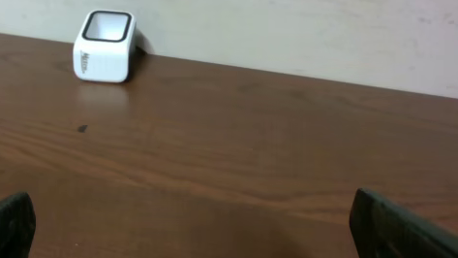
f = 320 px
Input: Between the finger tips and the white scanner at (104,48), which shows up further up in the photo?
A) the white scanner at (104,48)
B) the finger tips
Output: A
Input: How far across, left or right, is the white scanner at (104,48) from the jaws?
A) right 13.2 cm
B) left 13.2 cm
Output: B
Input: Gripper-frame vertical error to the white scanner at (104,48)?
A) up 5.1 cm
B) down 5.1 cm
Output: B
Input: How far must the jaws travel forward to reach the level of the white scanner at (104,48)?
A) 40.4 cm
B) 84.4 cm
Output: A
